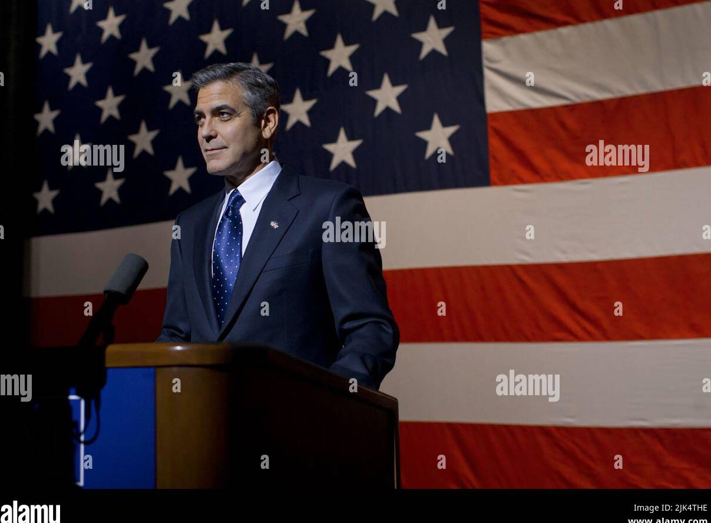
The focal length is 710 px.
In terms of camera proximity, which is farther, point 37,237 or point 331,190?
point 37,237

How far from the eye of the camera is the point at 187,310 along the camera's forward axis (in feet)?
5.58

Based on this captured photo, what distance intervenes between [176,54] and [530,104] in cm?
192

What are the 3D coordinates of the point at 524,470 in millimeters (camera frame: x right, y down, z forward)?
(676, 834, 2835)

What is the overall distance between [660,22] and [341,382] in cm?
236

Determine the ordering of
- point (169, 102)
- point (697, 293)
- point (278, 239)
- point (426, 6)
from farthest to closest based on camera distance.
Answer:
1. point (169, 102)
2. point (426, 6)
3. point (697, 293)
4. point (278, 239)

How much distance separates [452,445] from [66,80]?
296 centimetres

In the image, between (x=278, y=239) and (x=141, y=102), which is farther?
(x=141, y=102)

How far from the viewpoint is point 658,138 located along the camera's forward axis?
2.76 meters

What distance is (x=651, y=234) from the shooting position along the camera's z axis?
8.93 ft

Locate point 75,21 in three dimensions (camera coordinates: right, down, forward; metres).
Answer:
(-1.62, -1.39, 4.10)

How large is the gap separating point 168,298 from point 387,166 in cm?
155

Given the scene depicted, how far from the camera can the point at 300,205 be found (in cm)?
173

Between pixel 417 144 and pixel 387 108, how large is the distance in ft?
0.75

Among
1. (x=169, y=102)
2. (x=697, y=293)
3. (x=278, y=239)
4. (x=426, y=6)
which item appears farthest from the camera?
(x=169, y=102)

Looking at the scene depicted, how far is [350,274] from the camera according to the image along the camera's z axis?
64.8 inches

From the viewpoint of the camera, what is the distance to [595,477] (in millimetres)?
2738

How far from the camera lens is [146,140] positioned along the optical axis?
150 inches

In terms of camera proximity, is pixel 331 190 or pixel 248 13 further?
pixel 248 13

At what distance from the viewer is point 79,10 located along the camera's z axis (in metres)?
4.08

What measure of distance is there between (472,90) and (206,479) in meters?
2.56

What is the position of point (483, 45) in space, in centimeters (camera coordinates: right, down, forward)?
(55, -93, 305)

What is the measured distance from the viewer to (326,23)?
3379 mm
